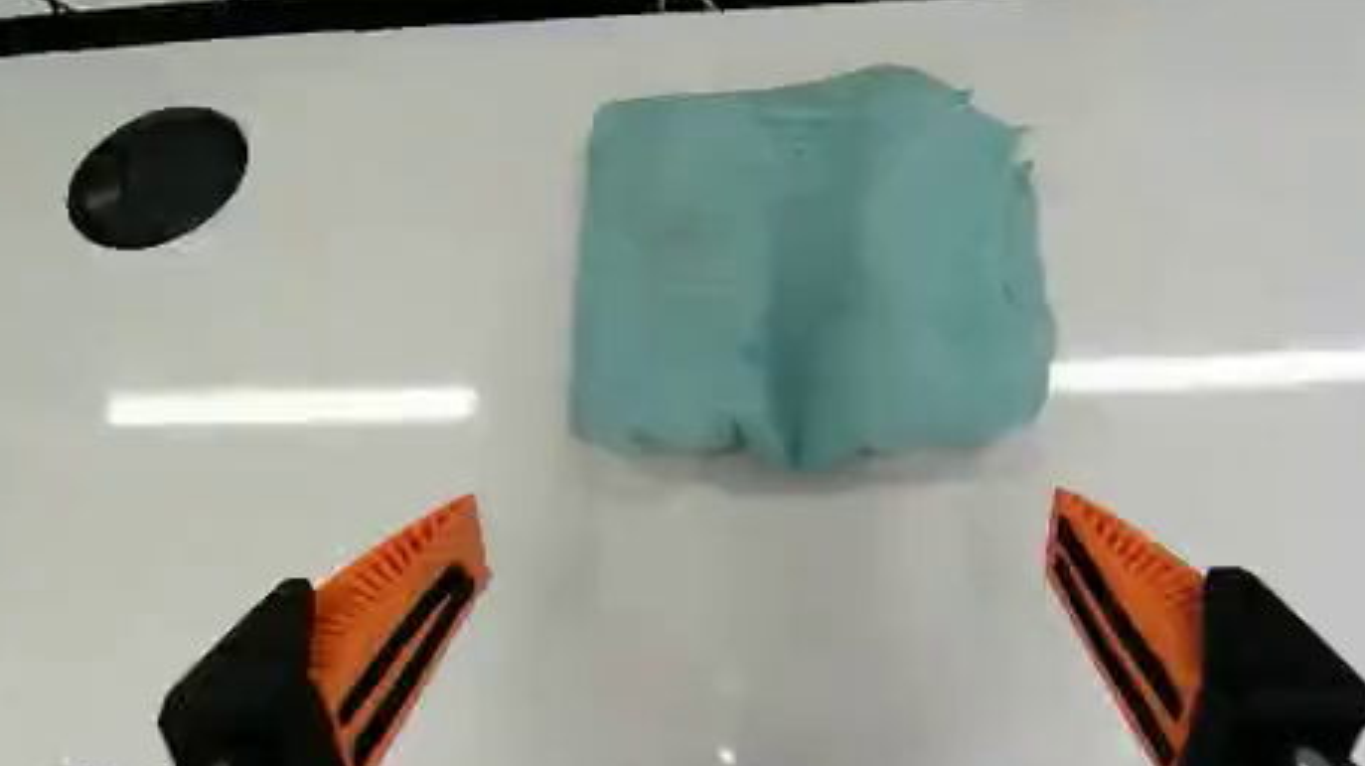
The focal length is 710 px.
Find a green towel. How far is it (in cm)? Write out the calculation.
Location: (812, 290)
Edges: (575, 304), (1036, 242)
Apparent size = √((1036 − 575)² + (304 − 242)²) = 465 px
True size ≈ 21.0 cm
Depth = focal length × true size ÷ apparent size = 710 × 21.0 ÷ 465 = 32.1 cm
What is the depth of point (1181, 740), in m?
0.120
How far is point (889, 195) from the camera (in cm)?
31.9
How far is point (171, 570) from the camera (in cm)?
27.9
